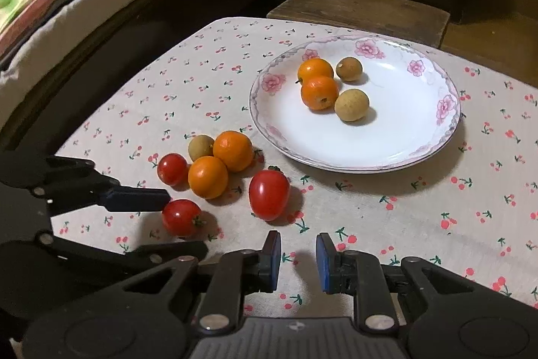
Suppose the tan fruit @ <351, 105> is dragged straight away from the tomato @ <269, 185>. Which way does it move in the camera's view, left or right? Right
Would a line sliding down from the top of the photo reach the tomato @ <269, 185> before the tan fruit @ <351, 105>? No
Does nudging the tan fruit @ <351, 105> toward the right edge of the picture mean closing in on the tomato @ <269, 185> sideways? No
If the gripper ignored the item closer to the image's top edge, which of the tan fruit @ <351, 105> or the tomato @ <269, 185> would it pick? The tomato
